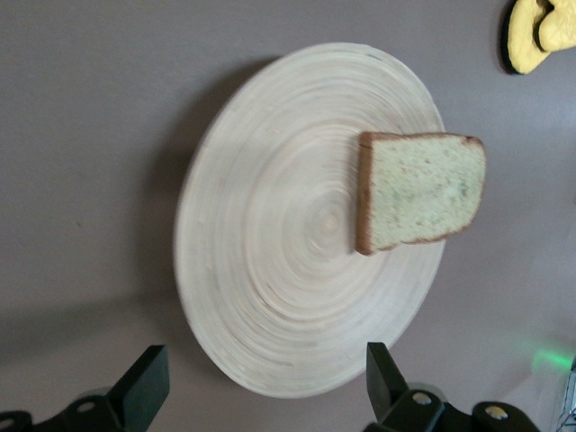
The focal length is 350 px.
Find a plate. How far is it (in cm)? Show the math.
Pixel: (284, 305)
Endpoints: (309, 48), (309, 395)
Span in the image = 395 - 48 = 347 px
Real span ≈ 29.3 cm
Depth = focal length · real span / span in the image = 350 · 29.3 / 347 = 29.6 cm
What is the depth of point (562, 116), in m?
0.601
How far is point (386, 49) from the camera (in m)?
0.342
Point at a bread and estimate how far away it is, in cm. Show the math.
Pixel: (420, 182)
Endpoints: (420, 242), (422, 134)
Span in the image = √((422 - 420)² + (242 - 134)²) = 108 px
Real span ≈ 10.8 cm
Depth = focal length · real span / span in the image = 350 · 10.8 / 108 = 35.0 cm
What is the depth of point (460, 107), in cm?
42.5
